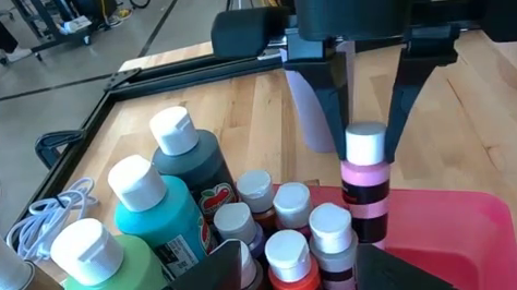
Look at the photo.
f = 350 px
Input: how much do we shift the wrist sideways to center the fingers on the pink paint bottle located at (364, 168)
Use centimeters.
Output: right: 5.4cm
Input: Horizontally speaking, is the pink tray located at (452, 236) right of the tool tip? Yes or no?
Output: yes
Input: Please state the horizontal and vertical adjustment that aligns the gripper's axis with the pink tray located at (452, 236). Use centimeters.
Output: right: 14.1cm / down: 7.5cm
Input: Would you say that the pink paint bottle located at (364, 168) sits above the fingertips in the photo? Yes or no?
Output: yes
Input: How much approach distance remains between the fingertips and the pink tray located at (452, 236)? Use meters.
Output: 0.164m
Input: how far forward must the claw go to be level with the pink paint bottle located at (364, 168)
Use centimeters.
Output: 13.0cm
